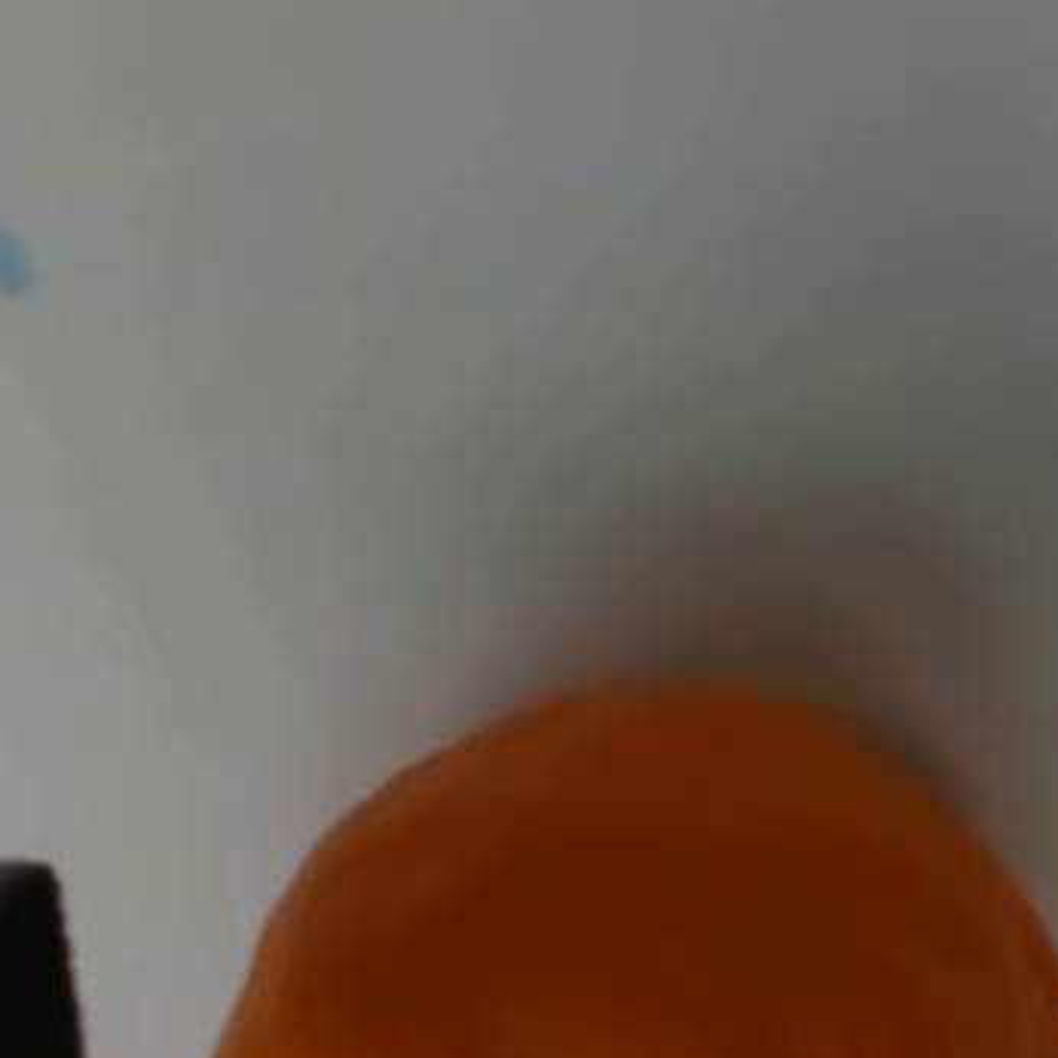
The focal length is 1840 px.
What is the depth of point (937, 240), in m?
0.161
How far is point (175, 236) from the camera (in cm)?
16.9
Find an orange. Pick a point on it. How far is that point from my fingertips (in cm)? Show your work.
Where the fingertips would meet: at (776, 945), depth ≈ 12.0 cm
Orange: at (658, 940), depth ≈ 13.7 cm
Forward = object depth − fingertip depth = 13.7 − 12.0 = 1.7 cm
Right of the fingertips ≈ -0.8 cm
Down from the fingertips ≈ 0.4 cm
Distance = √(forward² + right² + down²) = √(1.7² + (-0.8)² + 0.4²) = 1.9 cm
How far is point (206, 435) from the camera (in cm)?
17.3
